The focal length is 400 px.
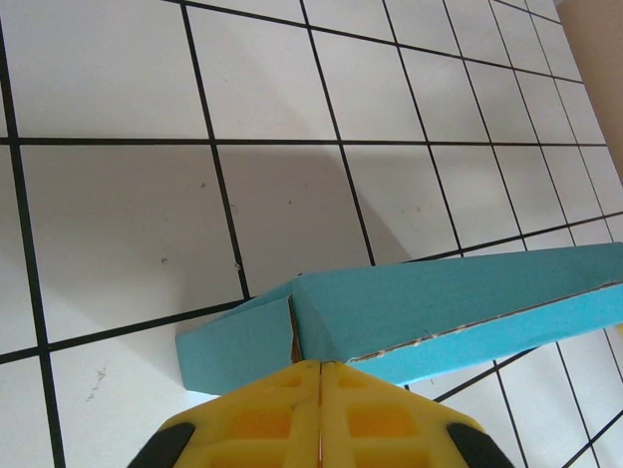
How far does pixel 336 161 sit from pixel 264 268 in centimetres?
10.3

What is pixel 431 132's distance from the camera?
1.182ft

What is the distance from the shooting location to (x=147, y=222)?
211 millimetres

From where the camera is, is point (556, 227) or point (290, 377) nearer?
point (290, 377)

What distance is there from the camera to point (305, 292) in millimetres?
104

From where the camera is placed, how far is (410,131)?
34.5 cm

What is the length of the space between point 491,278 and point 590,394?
1.166ft

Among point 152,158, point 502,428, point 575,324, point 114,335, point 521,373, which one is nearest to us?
point 575,324

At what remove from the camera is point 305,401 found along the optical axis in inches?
2.78

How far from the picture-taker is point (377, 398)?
0.072 metres

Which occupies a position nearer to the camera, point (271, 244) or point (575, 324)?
point (575, 324)

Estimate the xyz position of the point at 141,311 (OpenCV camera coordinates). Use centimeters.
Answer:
(-8.6, 3.9, 19.8)

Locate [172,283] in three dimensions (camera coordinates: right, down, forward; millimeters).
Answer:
(-74, 27, 210)

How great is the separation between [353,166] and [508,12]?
15.42 inches

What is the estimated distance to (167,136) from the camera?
0.230 metres

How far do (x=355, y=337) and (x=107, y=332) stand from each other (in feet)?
0.480

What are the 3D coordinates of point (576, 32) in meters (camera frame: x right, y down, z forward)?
(0.420, -0.319, 0.620)

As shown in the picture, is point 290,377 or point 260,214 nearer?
point 290,377

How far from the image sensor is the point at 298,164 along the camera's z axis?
273 mm

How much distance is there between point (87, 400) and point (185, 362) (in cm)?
4.5

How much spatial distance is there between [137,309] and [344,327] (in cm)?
14.1

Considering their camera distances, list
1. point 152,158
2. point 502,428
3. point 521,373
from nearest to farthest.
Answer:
point 152,158, point 502,428, point 521,373

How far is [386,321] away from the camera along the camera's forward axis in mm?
101
